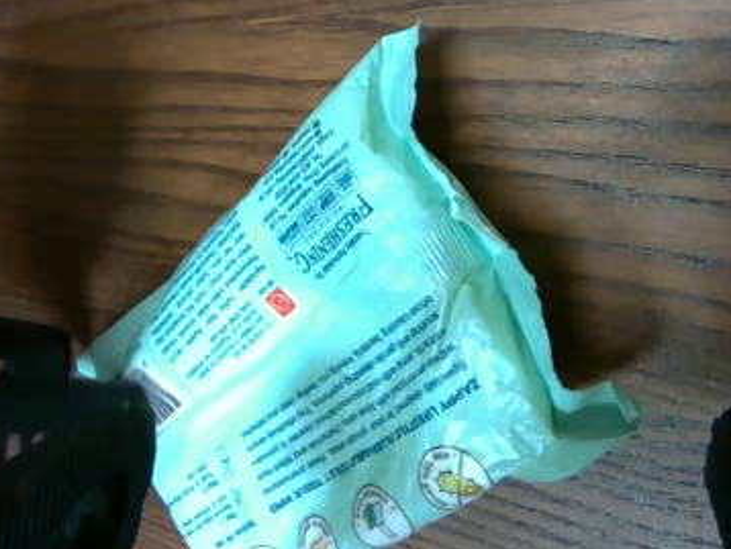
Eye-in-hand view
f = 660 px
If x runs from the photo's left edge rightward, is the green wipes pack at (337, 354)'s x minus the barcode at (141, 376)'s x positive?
yes

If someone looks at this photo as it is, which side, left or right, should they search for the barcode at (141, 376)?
left

